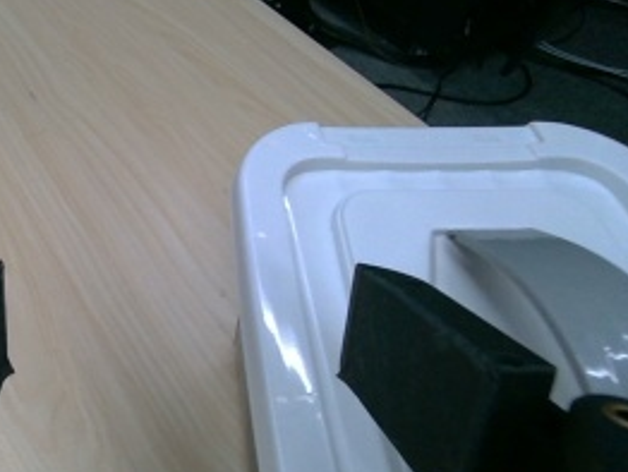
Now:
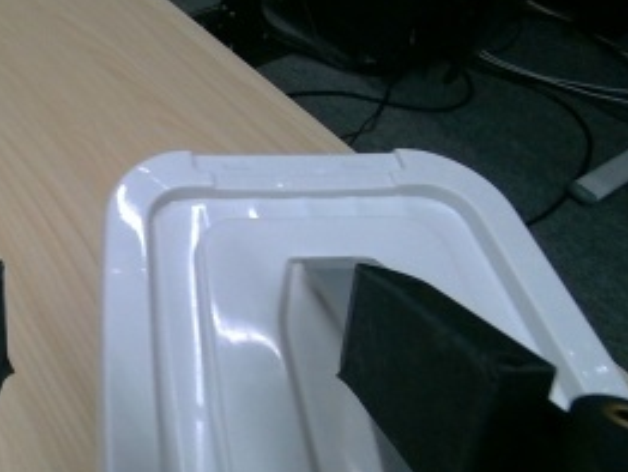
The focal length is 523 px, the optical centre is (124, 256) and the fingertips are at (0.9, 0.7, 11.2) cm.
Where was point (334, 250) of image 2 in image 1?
[480, 222]
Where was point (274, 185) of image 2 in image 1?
[406, 157]
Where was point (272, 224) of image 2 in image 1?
[408, 195]
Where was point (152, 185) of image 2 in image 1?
[283, 156]
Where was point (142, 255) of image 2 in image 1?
[281, 223]
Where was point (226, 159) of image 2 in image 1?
[354, 131]
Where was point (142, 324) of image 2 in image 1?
[289, 290]
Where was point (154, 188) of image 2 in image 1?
[286, 158]
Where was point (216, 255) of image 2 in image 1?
[356, 224]
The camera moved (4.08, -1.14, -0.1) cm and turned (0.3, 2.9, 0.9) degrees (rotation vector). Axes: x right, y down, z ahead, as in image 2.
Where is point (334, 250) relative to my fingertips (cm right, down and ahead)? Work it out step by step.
Same point in image 1: (480, 222)
Lens distortion: small
Corrected for the turn = (480, 222) rotated by (-0.3, -2.9, -0.9) degrees = (442, 221)
Disparity in x = 442 - 334 = 108 px
Pixels from centre = 442 - 124 = 318 px
Depth = (focal length × move right - pixels from centre × move ahead) / disparity = (523 × 4.08 - 318 × (-0.1)) / 108 = (2133.84 - (-31.8)) / 108 = 2165.64 / 108 = 20.1 cm
Right of the camera = (x - centre x) × depth / focal length = (334 - 124) × 20.1 / 523 = 8.1 cm
Down from the camera = (y - centre y) × depth / focal length = (250 - 256) × 20.1 / 523 = -0.2 cm
Offset = (right, down, depth) - fingertips = (8.1, -0.2, 20.1) - (0.9, 0.7, 11.2) = (7.2, -0.9, 8.9) cm
Is that point where the fingertips would close? no
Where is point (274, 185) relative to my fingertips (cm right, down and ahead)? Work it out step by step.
Same point in image 1: (406, 157)
Lens distortion: small
Corrected for the turn = (406, 157) rotated by (-0.3, -2.9, -0.9) degrees = (371, 158)
Disparity in x = 371 - 274 = 97 px
Pixels from centre = 371 - 124 = 247 px
Depth = (focal length × move right - pixels from centre × move ahead) / disparity = (523 × 4.08 - 247 × (-0.1)) / 97 = (2133.84 - (-24.7)) / 97 = 2158.54 / 97 = 22.3 cm
Right of the camera = (x - centre x) × depth / focal length = (274 - 124) × 22.3 / 523 = 6.4 cm
Down from the camera = (y - centre y) × depth / focal length = (185 - 256) × 22.3 / 523 = -3.0 cm
Offset = (right, down, depth) - fingertips = (6.4, -3.0, 22.3) - (0.9, 0.7, 11.2) = (5.5, -3.7, 11.1) cm
Is that point where the fingertips would close? no
